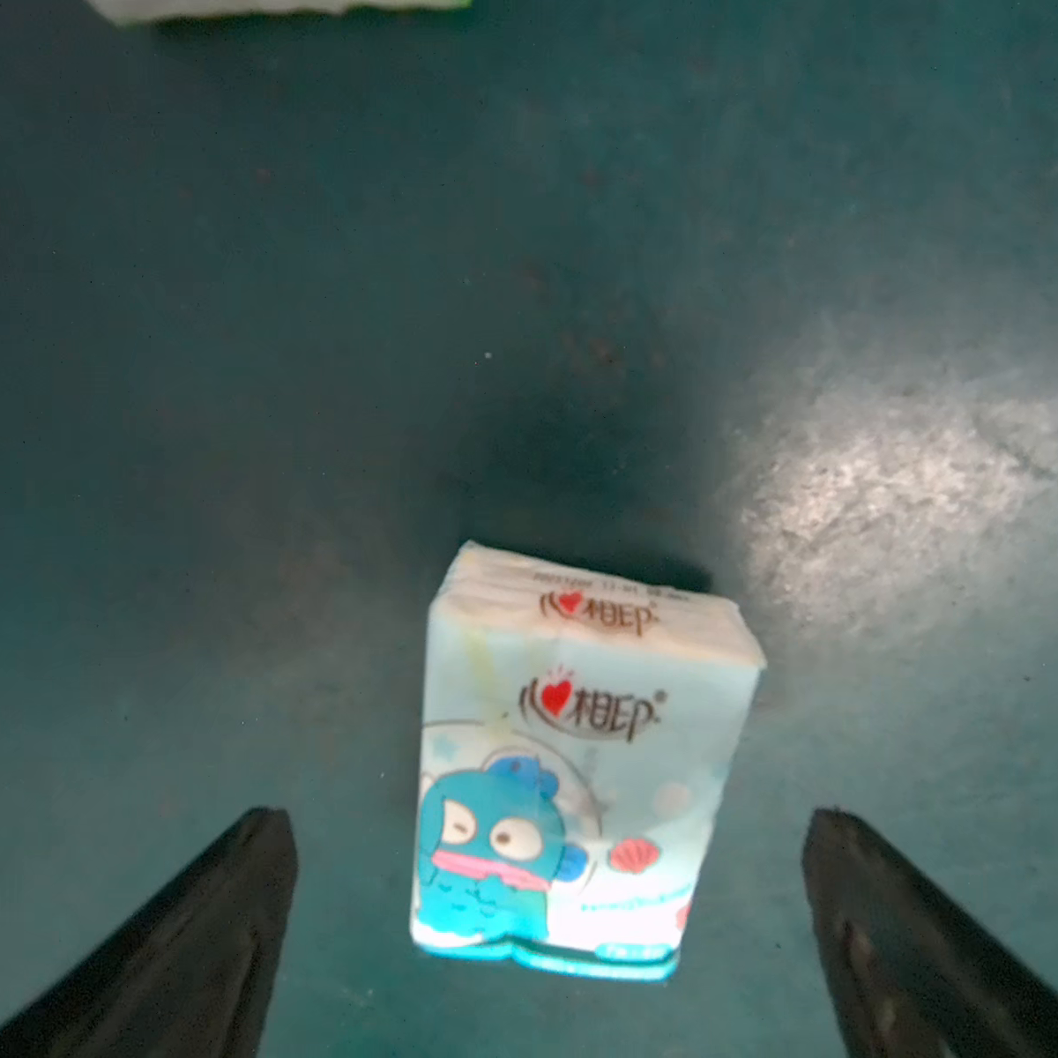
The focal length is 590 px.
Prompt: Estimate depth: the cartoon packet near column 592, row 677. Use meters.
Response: approx. 0.091 m

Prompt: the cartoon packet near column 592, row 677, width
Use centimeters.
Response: approx. 5.0 cm

